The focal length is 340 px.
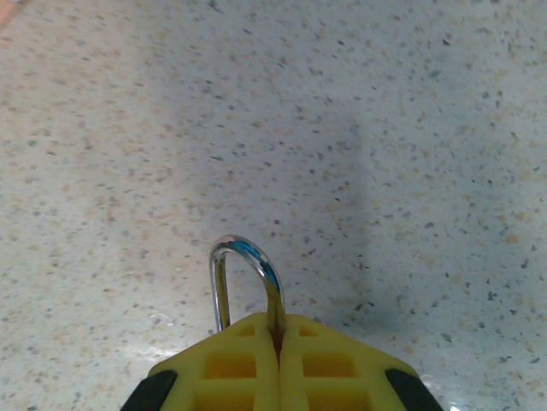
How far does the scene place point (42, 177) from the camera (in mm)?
163

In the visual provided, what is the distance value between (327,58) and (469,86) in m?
0.056

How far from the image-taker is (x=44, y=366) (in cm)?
16.2

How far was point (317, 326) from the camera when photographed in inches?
3.24

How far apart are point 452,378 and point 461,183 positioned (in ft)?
0.247

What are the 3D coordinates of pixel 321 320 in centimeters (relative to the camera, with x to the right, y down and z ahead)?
(1.9, 4.6, 13.7)

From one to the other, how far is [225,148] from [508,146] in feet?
0.366

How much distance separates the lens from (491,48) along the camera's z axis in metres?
0.126

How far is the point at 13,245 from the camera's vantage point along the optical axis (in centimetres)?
16.6

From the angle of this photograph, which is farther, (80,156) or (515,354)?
(80,156)

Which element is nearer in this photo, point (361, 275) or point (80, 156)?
point (361, 275)

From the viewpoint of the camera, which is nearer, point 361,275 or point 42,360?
point 361,275

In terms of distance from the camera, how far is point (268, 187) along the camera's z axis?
0.142 meters

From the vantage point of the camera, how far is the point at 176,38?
15.0 cm

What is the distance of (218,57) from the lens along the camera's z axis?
0.480 feet

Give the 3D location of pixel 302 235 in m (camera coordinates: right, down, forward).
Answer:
(0.011, 0.011, 0.139)

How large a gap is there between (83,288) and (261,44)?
13.9 centimetres
